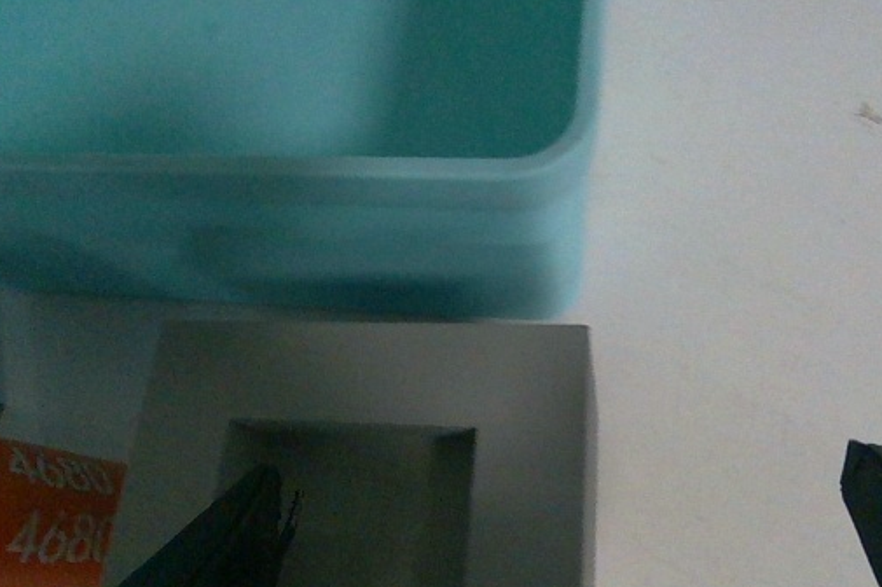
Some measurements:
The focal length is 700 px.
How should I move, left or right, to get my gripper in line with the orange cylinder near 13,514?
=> Left
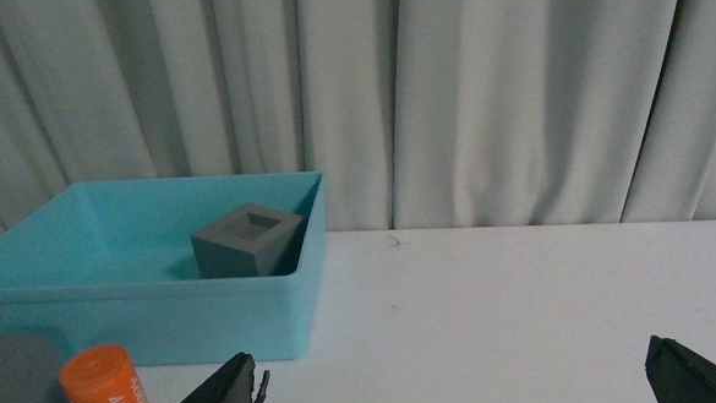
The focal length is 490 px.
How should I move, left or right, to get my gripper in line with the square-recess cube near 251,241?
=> Left
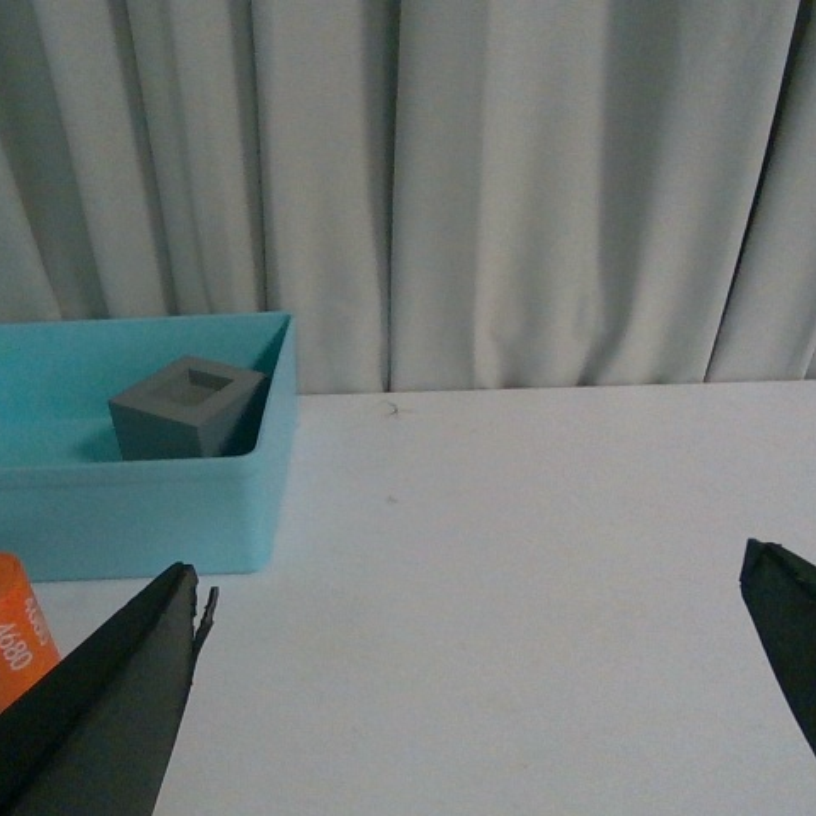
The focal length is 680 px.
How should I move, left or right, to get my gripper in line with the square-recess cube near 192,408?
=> Left
